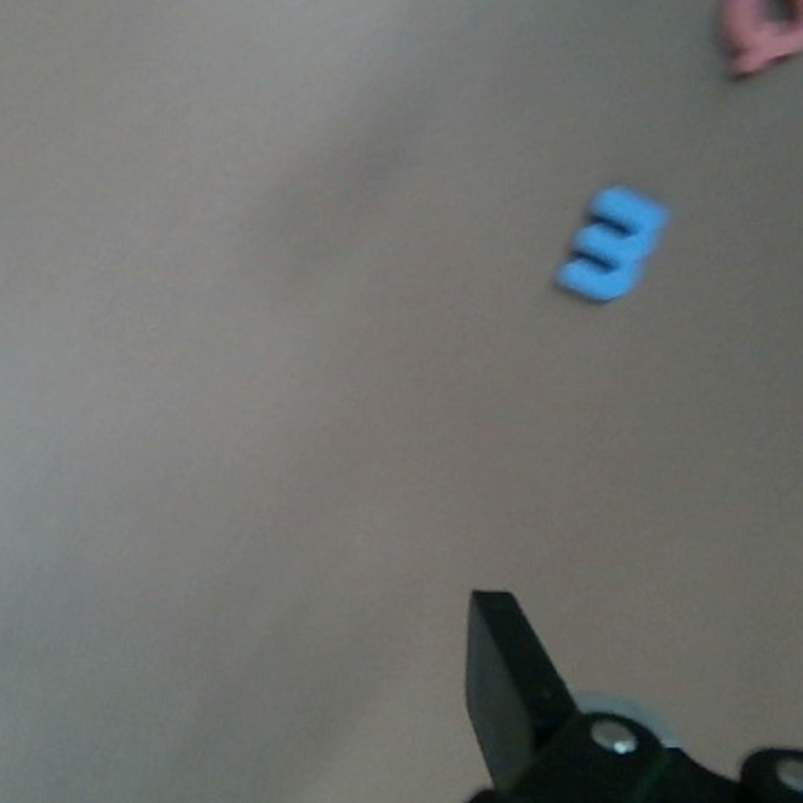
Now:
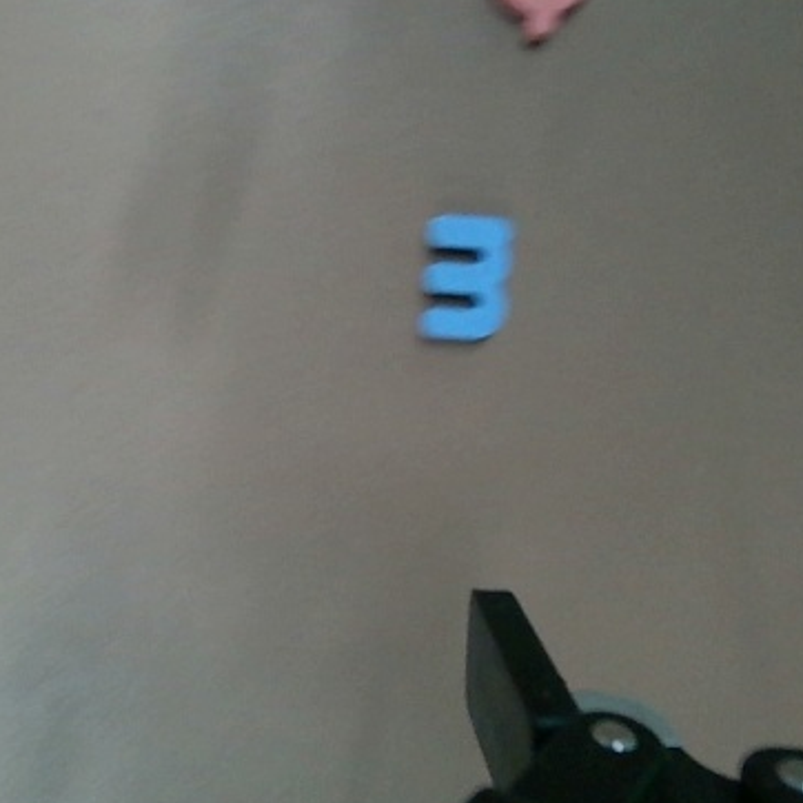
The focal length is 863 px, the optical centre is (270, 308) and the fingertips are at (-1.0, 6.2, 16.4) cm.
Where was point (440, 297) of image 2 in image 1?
[584, 256]
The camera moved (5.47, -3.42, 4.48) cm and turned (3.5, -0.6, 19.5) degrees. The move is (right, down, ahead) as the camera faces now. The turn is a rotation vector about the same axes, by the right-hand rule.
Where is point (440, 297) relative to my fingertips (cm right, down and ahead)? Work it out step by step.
Match in image 1: (584, 256)
Lens distortion: small
Without the rotation = (584, 256) rotated by (-3.5, 0.6, -19.5) degrees = (566, 205)
Shift in x = 566 - 440 = 126 px
Pixels from centre = 566 - 270 = 296 px
Depth = (focal length × move right - pixels from centre × move ahead) / shift = (863 × 5.47 - 296 × 4.48) / 126 = (4720.61 - 1326.08) / 126 = 3394.53 / 126 = 26.9 cm
Right of the camera = (x - centre x) × depth / focal length = (440 - 270) × 26.9 / 863 = 5.3 cm
Down from the camera = (y - centre y) × depth / focal length = (297 - 308) × 26.9 / 863 = -0.3 cm
Offset = (right, down, depth) - fingertips = (5.3, -0.3, 26.9) - (-1.0, 6.2, 16.4) = (6.3, -6.5, 10.5) cm
Between the fingers? no
